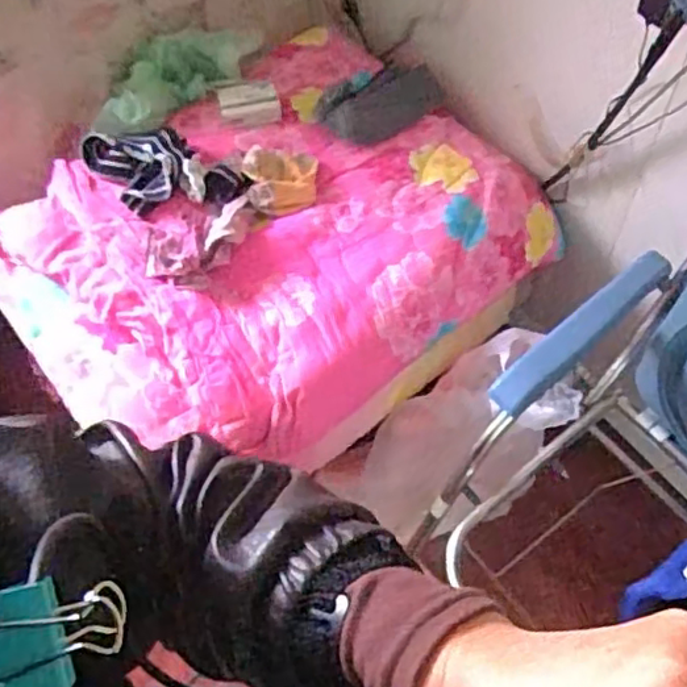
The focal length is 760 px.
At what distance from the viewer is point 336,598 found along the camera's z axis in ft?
0.99

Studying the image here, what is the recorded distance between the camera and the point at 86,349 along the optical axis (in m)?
1.08

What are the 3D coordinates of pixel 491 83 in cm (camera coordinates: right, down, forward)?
(23.7, -41.0, 119.3)

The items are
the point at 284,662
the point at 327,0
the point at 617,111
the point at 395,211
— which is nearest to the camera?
the point at 284,662

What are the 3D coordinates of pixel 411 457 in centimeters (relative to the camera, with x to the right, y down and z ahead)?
(10.8, 17.9, 117.6)

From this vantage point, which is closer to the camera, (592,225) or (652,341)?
(652,341)

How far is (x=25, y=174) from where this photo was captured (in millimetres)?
1219

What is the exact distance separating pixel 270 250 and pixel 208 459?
71.6 centimetres

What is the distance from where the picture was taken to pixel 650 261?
3.045 ft

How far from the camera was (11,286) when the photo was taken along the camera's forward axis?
1174 mm

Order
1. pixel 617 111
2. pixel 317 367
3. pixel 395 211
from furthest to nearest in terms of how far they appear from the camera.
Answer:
pixel 395 211 → pixel 317 367 → pixel 617 111

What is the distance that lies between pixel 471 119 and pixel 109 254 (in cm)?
60.3

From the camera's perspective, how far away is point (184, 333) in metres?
1.01

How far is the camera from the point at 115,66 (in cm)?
124.8

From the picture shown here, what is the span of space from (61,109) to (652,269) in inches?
37.70

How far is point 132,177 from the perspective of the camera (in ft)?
3.69

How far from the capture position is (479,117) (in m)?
1.22

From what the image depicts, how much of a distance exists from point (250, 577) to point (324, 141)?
0.98 m

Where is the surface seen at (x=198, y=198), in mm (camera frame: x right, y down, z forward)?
(-206, -208, 1111)

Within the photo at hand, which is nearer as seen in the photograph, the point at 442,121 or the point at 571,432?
the point at 571,432

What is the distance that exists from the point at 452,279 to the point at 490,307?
97mm

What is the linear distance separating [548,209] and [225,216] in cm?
52.9

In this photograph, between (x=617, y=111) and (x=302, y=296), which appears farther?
(x=302, y=296)
